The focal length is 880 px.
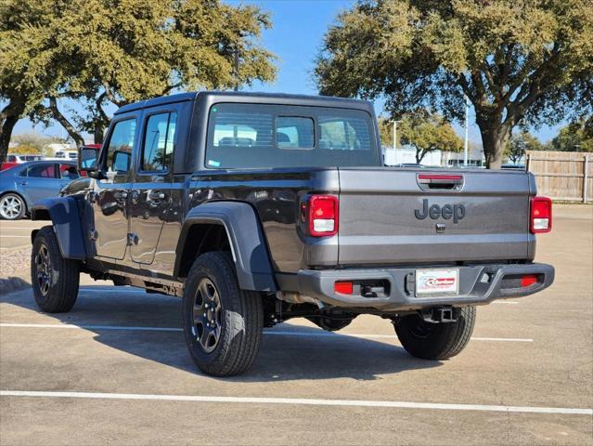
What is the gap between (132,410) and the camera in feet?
17.7

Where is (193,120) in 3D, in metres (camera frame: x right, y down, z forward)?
(-0.80, -0.79, 6.80)

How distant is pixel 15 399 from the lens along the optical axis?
5660mm

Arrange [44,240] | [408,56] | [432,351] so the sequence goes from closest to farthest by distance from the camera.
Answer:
[432,351] < [44,240] < [408,56]

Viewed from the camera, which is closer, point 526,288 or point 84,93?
point 526,288

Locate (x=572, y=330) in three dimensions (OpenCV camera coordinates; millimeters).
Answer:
(2638, 1026, 8406)

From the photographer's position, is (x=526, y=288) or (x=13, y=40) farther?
(x=13, y=40)

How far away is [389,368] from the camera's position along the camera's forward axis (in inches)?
265

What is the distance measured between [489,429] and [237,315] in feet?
6.06

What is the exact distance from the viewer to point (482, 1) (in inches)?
1197

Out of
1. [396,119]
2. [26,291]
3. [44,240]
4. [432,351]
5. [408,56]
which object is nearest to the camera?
[432,351]

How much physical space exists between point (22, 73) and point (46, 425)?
3063cm

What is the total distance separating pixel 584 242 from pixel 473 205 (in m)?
13.6

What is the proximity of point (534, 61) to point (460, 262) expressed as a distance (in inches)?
1034

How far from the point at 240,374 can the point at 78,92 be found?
31.2 metres

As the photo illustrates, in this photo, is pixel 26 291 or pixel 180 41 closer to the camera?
pixel 26 291

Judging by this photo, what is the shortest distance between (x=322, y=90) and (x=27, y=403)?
30.7m

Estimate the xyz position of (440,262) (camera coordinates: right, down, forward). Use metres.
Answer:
(0.95, 0.26, 5.81)

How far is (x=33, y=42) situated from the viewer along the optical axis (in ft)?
106

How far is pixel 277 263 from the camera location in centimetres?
573

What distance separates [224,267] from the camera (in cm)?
610

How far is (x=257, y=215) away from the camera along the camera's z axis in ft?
19.2

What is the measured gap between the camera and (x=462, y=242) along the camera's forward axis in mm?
5859
